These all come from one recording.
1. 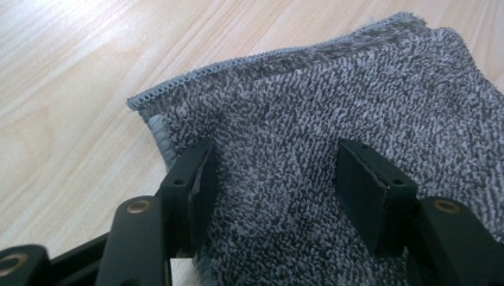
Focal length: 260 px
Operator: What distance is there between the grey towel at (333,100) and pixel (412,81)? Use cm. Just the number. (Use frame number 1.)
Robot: 4.4
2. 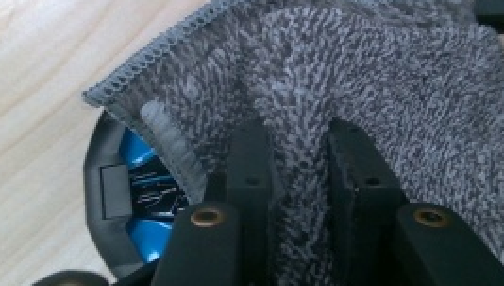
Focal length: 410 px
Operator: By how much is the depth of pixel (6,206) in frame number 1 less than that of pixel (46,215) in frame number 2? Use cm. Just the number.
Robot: 4.7
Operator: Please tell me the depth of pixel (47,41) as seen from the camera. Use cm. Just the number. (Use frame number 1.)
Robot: 14.4
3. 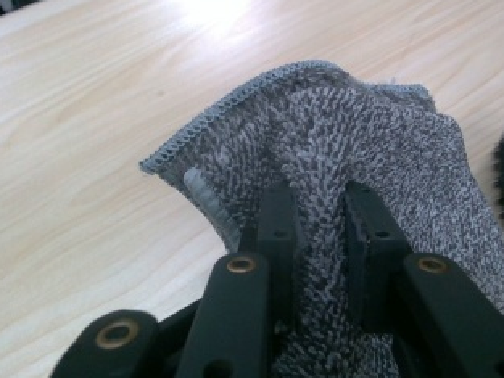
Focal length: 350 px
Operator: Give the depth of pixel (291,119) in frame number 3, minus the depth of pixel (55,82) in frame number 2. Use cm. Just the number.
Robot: -6.3
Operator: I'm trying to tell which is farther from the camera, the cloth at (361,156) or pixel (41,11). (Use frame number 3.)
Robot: pixel (41,11)
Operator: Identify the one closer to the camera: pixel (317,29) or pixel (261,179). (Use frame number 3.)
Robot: pixel (261,179)
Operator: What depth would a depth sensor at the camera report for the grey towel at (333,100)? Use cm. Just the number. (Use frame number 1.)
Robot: 11.9
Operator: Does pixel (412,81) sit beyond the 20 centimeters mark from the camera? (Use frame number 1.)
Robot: No
